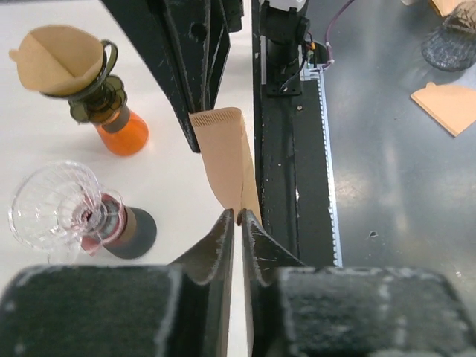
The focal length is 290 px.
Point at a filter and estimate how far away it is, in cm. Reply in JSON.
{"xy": [227, 160], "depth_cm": 15.5}
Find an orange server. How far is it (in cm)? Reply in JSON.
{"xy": [123, 134], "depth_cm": 52.2}
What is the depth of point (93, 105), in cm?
45.1
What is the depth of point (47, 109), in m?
0.63
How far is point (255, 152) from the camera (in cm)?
55.9
